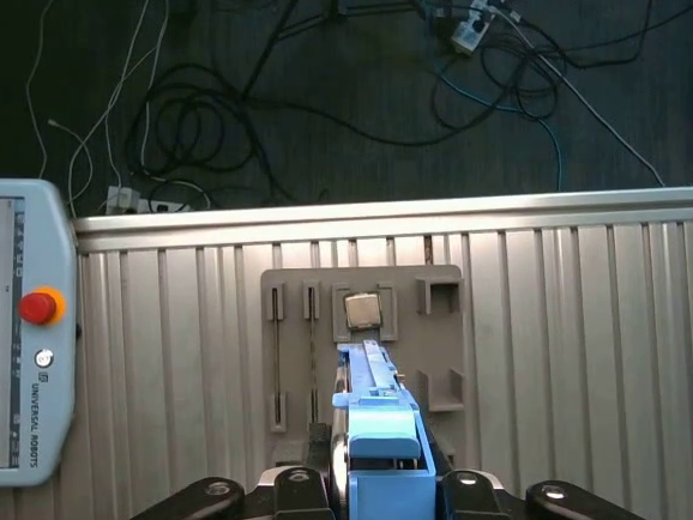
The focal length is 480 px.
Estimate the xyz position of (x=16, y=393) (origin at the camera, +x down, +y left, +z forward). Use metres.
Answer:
(0.128, 0.317, 0.444)

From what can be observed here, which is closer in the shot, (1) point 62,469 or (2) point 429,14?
(1) point 62,469

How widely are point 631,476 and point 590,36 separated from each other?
1318mm

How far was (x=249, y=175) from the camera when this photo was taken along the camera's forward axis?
1325mm

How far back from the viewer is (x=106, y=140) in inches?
51.75

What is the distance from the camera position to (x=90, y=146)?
1.312m

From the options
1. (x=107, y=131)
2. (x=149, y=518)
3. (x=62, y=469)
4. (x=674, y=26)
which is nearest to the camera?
(x=149, y=518)

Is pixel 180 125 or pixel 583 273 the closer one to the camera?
pixel 583 273

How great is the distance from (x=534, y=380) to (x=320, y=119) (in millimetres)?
1025

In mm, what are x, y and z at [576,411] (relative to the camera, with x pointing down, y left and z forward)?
(162, -245, 505)

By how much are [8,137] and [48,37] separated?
30.4 cm

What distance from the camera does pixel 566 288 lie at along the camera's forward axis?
0.510 meters

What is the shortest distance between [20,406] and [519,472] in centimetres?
50.5

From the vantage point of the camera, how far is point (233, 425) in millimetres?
486

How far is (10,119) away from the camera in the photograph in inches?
51.60

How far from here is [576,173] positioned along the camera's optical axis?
1.381 metres

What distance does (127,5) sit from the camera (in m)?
1.326
